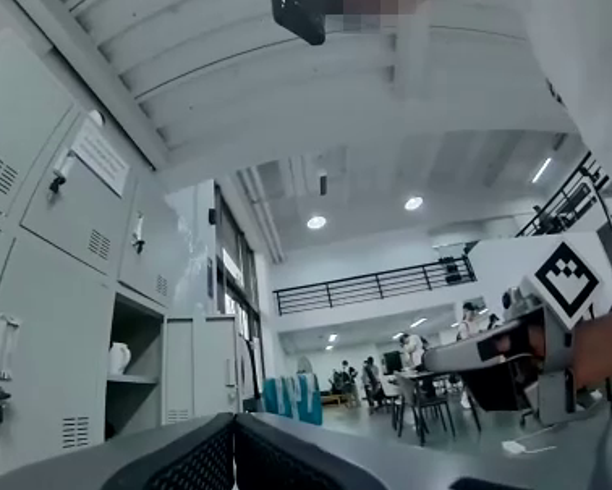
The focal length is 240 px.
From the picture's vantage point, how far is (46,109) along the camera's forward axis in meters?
0.350

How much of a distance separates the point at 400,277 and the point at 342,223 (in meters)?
2.172

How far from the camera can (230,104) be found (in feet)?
5.452

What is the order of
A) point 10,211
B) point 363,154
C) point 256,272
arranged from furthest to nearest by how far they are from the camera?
point 256,272
point 363,154
point 10,211

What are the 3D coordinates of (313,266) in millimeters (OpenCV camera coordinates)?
(214, 582, 7032)

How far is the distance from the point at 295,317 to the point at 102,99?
5859 millimetres

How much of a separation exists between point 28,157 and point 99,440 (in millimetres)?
643

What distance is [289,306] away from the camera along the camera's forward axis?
640.4cm

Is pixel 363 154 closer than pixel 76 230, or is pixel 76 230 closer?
pixel 76 230

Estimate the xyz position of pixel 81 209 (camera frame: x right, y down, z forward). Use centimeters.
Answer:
(-52.0, -11.5, 43.3)

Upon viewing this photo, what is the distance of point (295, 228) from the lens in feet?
22.268

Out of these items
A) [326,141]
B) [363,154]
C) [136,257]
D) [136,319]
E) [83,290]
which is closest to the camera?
[83,290]

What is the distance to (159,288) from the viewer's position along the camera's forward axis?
0.702 meters

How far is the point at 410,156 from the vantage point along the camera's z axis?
17.806 ft

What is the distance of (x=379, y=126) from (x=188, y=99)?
4.519 feet

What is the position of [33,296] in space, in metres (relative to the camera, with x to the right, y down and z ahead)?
(-0.474, 0.069, 0.252)

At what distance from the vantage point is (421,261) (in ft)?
23.662

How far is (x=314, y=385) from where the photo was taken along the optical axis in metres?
1.628

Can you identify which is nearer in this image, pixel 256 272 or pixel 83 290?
pixel 83 290

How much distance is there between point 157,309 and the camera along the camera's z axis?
0.665 m

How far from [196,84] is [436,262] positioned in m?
7.348

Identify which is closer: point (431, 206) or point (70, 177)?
point (70, 177)

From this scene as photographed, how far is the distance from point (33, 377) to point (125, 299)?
1.137ft
